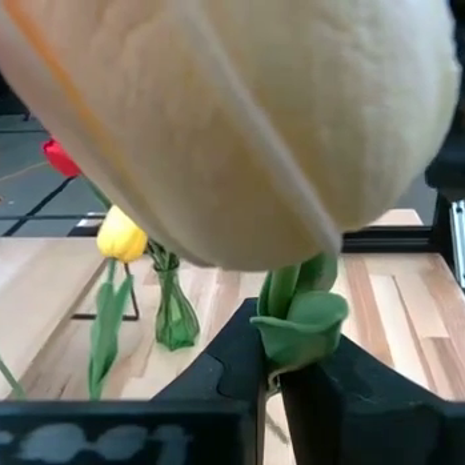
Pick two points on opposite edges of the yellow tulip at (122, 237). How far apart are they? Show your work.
Physical span ~ 3.4 cm
Endpoints: (100, 226), (144, 248)
Apparent span = sqrt((144 - 100)**2 + (248 - 226)**2) = 49 px
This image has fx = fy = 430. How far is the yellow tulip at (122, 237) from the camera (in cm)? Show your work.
Distance from the camera = focal length * physical span / apparent span = 430 * 3.4 / 49 = 29.8 cm
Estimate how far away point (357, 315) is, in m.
0.666
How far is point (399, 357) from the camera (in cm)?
58.2
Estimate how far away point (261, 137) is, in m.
0.061
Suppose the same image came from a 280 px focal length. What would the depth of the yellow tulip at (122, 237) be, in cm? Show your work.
Distance from the camera = focal length * physical span / apparent span = 280 * 3.4 / 49 = 19.4 cm
